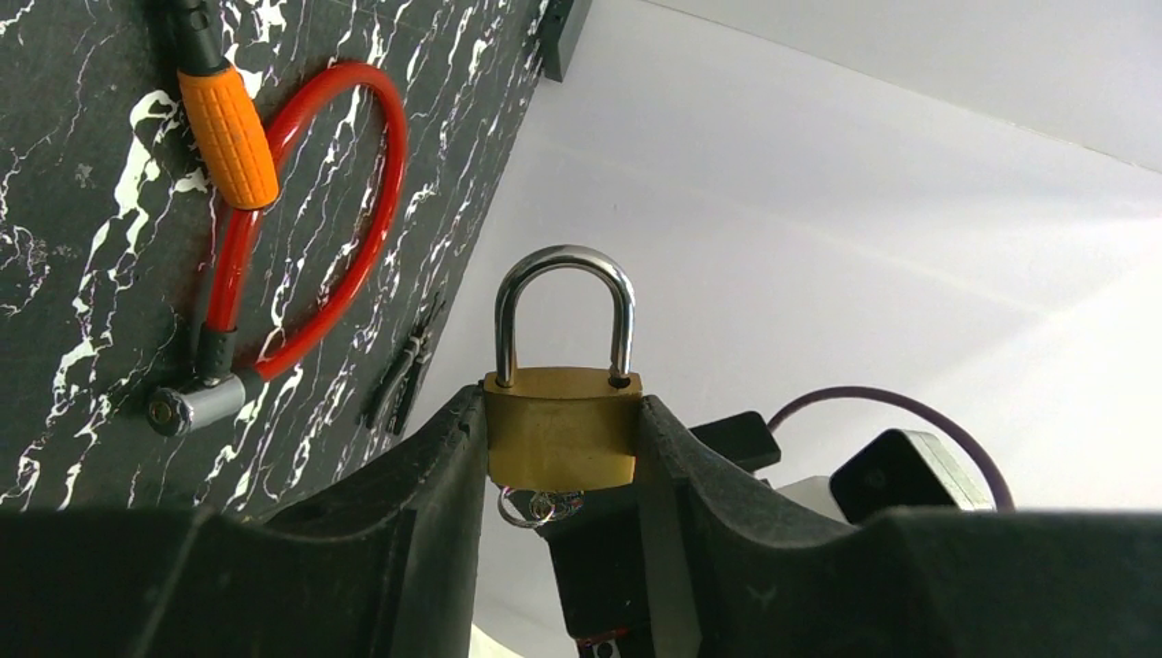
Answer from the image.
### To grasp the brass padlock at (x=558, y=410), what opening width is needed (cm)? Number only.
3.3

### i need the depth for the brass padlock at (x=558, y=410)
(in cm) Number only.
13.8

### What is the real-world size of the brass padlock at (x=558, y=410) at its longest (cm)? Number only.
5.9

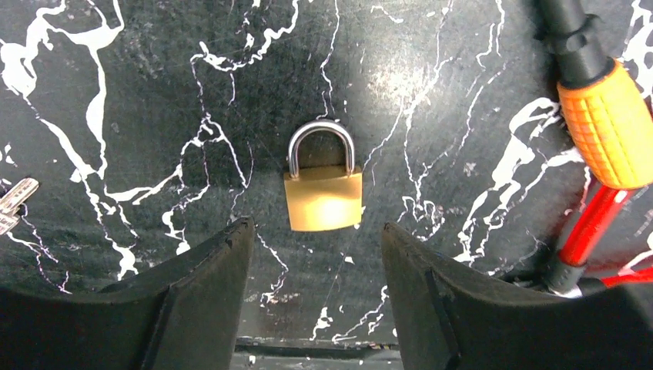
### i need the depth for the brass padlock at (x=323, y=189)
(in cm) Number only.
15.6

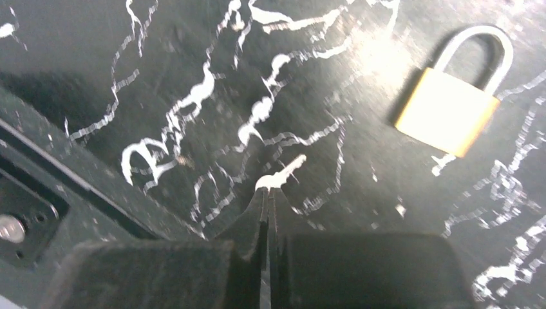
### i need the depth for the brass padlock at (x=448, y=111)
(in cm) Number only.
12.8

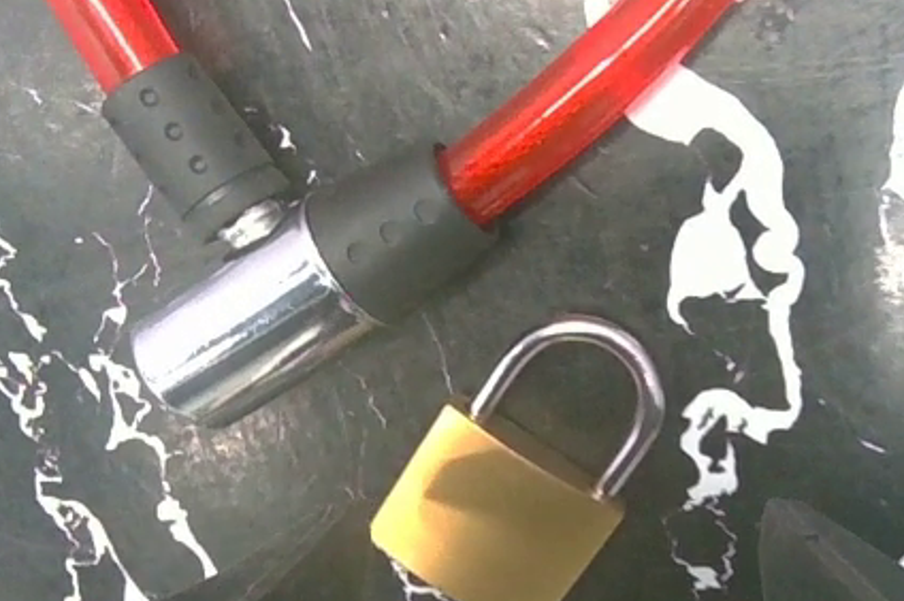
### i need the depth for the brass padlock at (x=497, y=521)
(in cm) Number only.
16.2

